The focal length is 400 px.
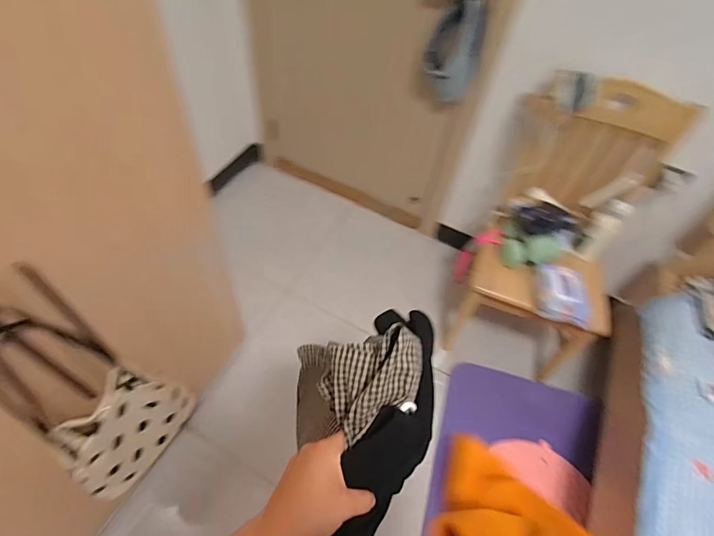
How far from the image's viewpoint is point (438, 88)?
1303 millimetres

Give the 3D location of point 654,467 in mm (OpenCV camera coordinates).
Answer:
(676, 454, 943)

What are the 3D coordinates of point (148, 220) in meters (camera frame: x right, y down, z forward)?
(-0.414, -0.094, 0.793)

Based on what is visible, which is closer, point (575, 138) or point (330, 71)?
point (575, 138)

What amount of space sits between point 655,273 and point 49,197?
164.5cm

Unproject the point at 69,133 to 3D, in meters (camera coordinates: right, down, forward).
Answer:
(-0.462, -0.216, 0.638)

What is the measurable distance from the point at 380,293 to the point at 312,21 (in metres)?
1.036

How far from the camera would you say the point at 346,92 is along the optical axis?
1574 millimetres

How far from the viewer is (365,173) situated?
1.761 meters

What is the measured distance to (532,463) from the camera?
1337 mm

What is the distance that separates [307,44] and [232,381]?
50.16 inches

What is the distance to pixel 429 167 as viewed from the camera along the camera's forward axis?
1.553 m

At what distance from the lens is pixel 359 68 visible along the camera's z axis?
1491mm

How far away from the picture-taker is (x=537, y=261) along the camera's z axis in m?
1.215

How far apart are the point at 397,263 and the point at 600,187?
28.92 inches

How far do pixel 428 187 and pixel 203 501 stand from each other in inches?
53.13

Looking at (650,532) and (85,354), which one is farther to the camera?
(650,532)

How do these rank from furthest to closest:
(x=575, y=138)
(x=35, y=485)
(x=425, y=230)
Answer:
(x=425, y=230), (x=575, y=138), (x=35, y=485)

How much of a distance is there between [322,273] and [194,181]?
83.2 cm

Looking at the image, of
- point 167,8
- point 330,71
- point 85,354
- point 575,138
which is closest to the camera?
point 85,354

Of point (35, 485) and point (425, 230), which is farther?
point (425, 230)

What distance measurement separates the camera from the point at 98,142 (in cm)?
68.3

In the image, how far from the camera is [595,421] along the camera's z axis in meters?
1.274
